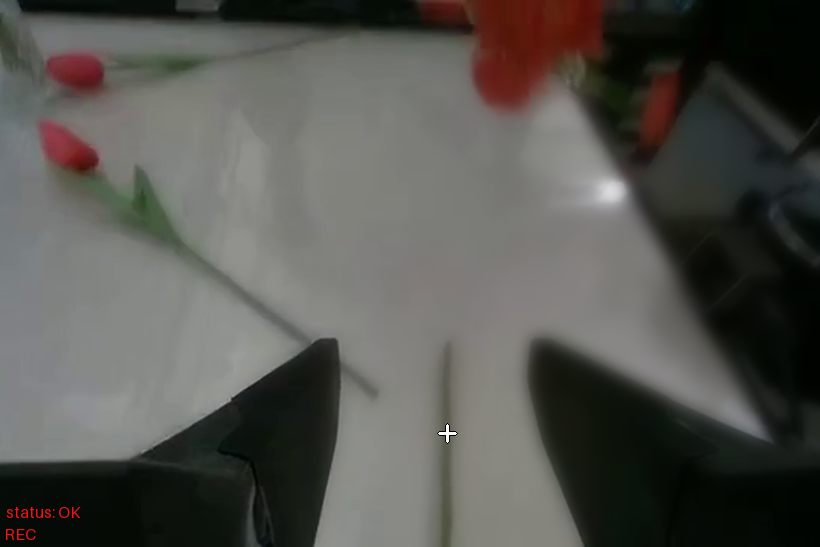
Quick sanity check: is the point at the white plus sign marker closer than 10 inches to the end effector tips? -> Yep
